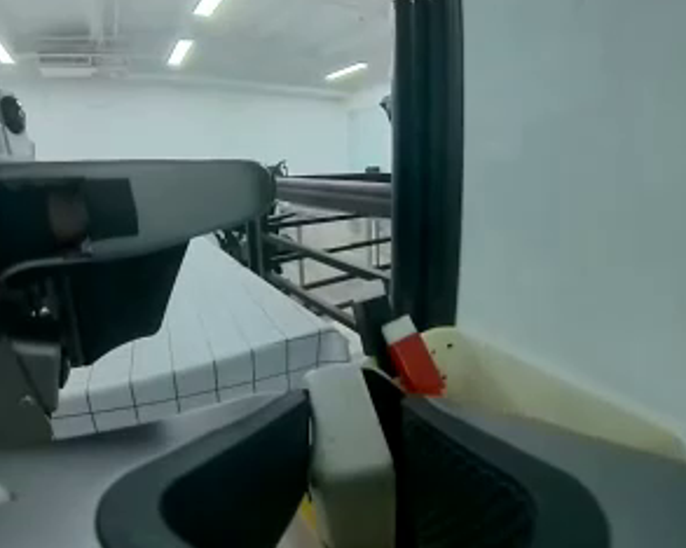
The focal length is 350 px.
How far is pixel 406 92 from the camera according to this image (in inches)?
6.11

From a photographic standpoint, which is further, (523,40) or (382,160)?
(382,160)

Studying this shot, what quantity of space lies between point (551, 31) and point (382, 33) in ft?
15.843

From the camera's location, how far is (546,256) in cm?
12.5

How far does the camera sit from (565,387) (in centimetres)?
12.8

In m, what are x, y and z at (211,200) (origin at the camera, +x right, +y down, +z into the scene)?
(-0.048, -0.026, 0.123)

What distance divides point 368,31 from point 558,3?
4807 millimetres

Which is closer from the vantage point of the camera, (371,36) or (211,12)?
(211,12)

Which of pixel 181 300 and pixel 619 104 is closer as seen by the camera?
pixel 619 104

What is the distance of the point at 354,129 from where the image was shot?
184.99 inches

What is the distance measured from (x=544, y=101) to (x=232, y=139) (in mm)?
5186

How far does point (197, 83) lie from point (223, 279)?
466.4 centimetres

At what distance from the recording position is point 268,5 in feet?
11.283

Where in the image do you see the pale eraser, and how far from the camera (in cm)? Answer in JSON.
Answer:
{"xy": [354, 485], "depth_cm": 9.6}

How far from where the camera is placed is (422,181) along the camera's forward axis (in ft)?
0.545

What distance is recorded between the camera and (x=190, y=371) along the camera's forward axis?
0.569 m

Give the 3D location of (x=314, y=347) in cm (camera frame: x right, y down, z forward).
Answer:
(-5.6, 14.6, 70.0)

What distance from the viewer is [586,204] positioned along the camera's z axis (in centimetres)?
10.7
